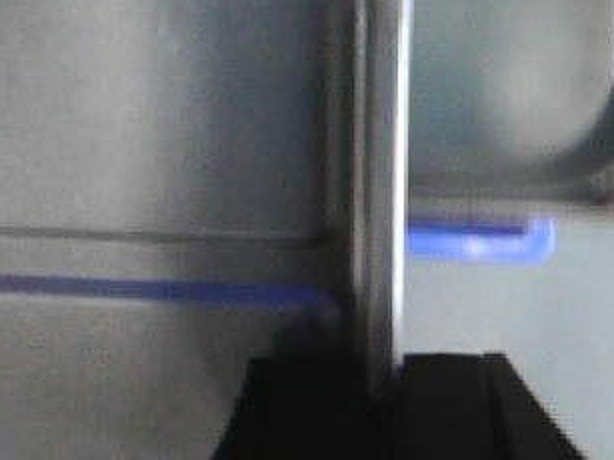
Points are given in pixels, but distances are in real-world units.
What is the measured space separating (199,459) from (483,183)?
0.468ft

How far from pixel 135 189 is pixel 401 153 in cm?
3.5

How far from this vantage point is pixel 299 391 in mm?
106

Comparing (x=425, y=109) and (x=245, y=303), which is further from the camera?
(x=425, y=109)

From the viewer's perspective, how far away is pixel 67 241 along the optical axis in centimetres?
13.0

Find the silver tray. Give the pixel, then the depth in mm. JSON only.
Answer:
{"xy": [25, 91], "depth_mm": 126}

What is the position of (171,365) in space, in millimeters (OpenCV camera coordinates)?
(-17, 17, 130)

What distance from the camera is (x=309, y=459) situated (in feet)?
0.31

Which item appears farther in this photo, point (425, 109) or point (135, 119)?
point (425, 109)

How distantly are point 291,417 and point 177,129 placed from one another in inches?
1.63

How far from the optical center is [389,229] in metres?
0.12

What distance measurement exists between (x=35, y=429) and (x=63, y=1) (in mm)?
58

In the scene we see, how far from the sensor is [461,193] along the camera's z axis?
0.835 feet

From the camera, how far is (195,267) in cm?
12.7

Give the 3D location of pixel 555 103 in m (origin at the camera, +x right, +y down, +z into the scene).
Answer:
(0.065, -0.033, 0.253)

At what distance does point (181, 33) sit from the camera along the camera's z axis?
0.12m

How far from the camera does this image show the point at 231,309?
12.6 centimetres
